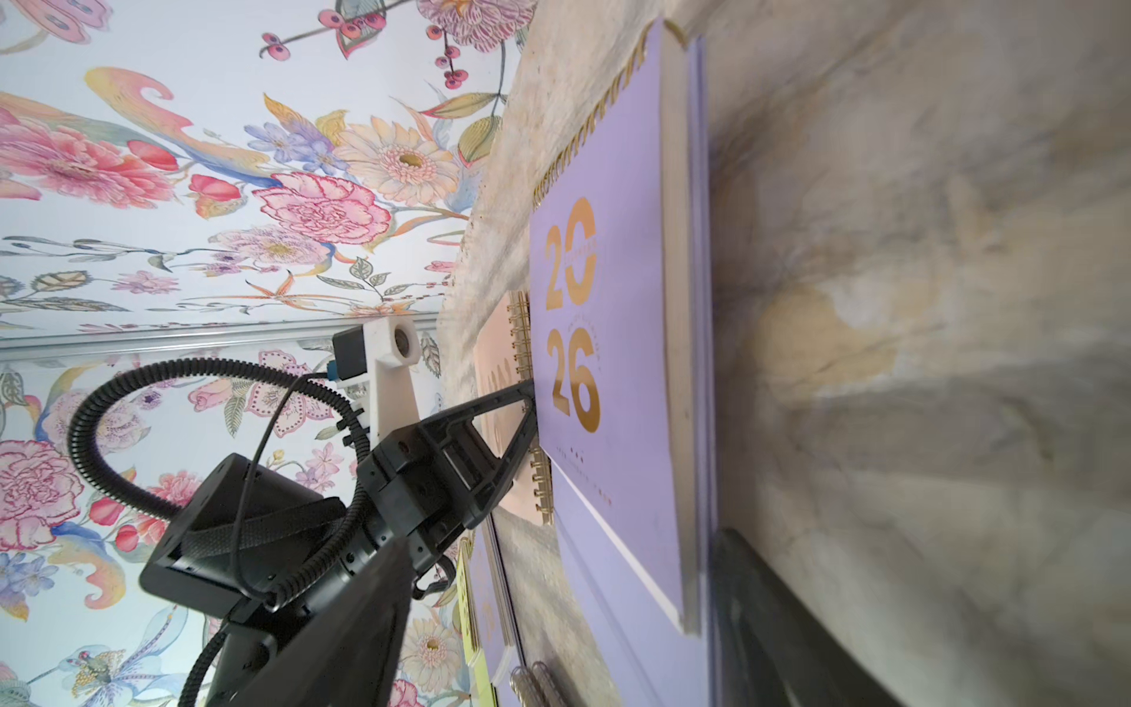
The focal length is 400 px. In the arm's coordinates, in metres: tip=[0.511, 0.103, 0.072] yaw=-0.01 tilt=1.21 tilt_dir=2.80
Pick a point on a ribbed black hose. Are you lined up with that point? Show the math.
Ribbed black hose: pixel (304, 578)
Going straight down, the gripper lands at: (742, 511)
Gap right in the picture ~ -0.148 m
Gap up in the picture ~ -0.087 m
Picture right, in the arm's axes = (cos(yaw), sin(yaw)) = (cos(-0.01), sin(-0.01)) = (1.000, -0.010)
Picture up, in the arm's axes = (-sin(yaw), cos(yaw)) = (0.010, 1.000)
Move = gap right * picture right + gap up * picture up = -0.148 * (1.000, -0.010) + (-0.087) * (0.010, 1.000) = (-0.149, -0.086) m
Target = tip + move = (0.511, 0.103) + (-0.149, -0.086) = (0.362, 0.017) m
Distance to move = sqrt((-0.149)**2 + (-0.086)**2) = 0.172 m
Lined up (within 0.02 m)? 0.172 >= 0.02, so no
